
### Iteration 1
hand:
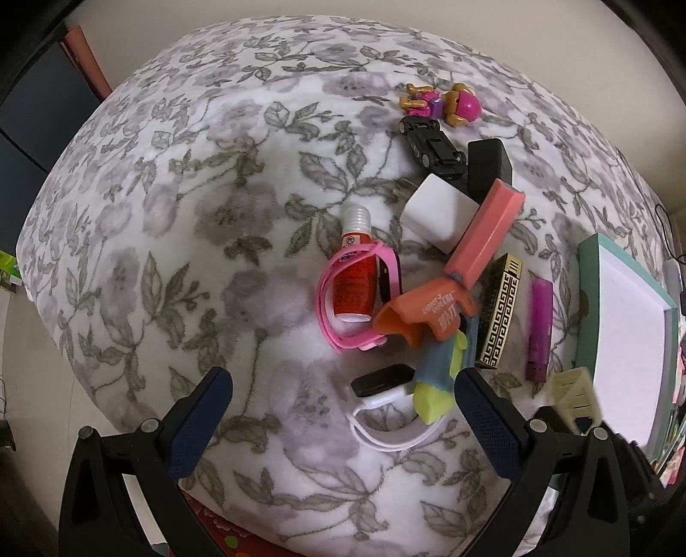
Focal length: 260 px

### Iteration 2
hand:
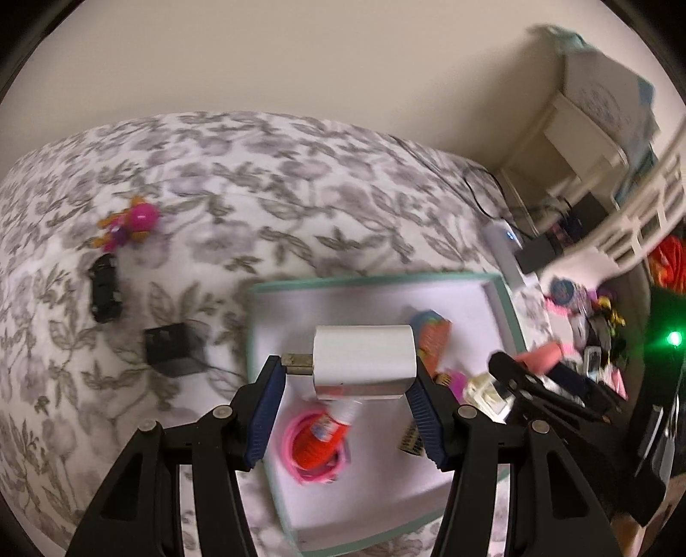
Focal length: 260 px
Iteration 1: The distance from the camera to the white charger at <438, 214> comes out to 15.7 centimeters.
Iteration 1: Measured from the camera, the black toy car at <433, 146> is 17.0 centimeters away.
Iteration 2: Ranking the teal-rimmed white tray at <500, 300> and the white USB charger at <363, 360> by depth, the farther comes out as the teal-rimmed white tray.
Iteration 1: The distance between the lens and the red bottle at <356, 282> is 15.1 centimeters.
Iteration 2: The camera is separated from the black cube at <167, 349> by 15.0 centimeters.
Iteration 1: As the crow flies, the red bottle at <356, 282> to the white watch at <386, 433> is 9.7 centimeters.
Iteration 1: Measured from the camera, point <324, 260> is 17.6 centimeters away.
